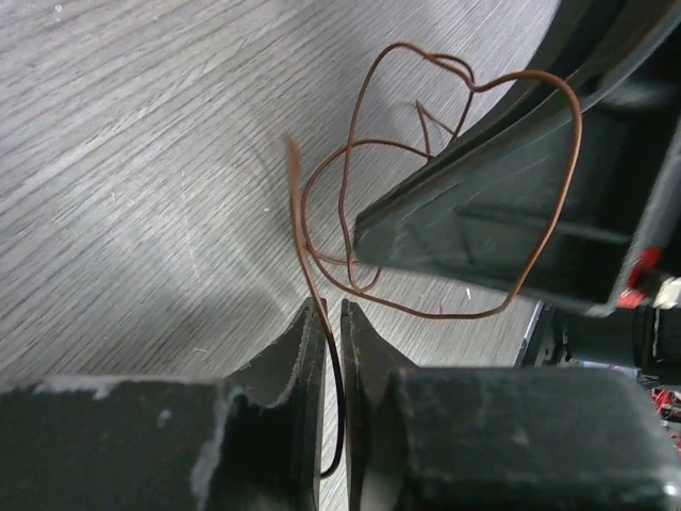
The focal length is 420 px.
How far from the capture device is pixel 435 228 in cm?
13.0

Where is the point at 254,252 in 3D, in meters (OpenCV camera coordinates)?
(-0.032, -0.002, 0.153)

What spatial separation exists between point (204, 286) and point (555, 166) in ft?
0.379

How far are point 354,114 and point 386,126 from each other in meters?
0.024

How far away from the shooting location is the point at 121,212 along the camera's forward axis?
12.0cm

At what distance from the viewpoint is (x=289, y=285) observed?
0.165m

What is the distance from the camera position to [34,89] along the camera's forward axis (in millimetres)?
104

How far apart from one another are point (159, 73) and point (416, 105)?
0.141 m

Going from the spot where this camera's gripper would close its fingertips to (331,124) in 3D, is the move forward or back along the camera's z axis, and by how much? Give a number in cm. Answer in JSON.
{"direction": "forward", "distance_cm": 3.1}

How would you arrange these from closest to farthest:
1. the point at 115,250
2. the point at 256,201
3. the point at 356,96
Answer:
the point at 115,250 → the point at 256,201 → the point at 356,96

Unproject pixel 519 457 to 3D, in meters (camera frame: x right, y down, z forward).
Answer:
(0.013, 0.015, 0.031)

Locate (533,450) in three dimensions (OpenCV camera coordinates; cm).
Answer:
(1.4, 1.4, 3.1)

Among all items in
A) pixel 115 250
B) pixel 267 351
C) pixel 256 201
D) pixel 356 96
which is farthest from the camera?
pixel 356 96

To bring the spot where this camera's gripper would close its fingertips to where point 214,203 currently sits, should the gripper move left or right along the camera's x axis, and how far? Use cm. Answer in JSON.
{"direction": "left", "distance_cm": 4.0}

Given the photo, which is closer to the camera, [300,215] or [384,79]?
[300,215]

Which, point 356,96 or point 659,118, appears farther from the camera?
point 356,96

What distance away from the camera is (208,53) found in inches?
5.44

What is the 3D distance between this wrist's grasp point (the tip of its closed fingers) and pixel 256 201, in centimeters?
4.8

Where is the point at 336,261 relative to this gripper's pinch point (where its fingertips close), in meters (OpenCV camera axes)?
(0.001, -0.017, 0.033)

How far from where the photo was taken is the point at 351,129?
0.188m

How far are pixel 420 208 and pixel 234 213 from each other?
0.212 feet

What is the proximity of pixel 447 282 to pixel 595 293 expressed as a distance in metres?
0.126

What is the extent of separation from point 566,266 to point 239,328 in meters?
0.112

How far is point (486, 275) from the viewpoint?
0.136 metres

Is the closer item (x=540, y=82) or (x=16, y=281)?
(x=16, y=281)

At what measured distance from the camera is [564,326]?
35.6 centimetres

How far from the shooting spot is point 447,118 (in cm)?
25.0
